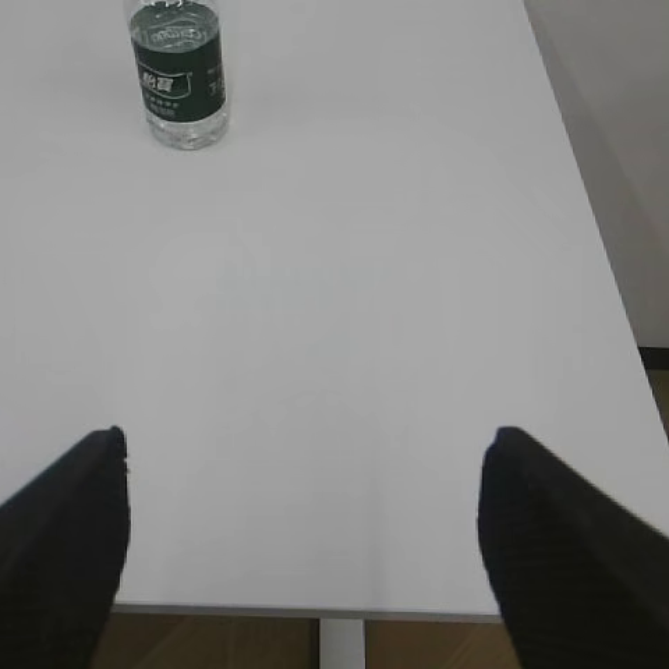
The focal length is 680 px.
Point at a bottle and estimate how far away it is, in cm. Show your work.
Position in the image: (176, 42)
Edges: (138, 77), (222, 68)
Apparent span = sqrt((222 - 138)^2 + (77 - 68)^2) = 84 px
True span: about 5.5 cm
Depth = focal length * true span / apparent span = 680 * 5.5 / 84 = 44.5 cm
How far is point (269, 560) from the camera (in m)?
0.33
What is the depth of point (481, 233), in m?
0.46
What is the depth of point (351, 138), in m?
0.51
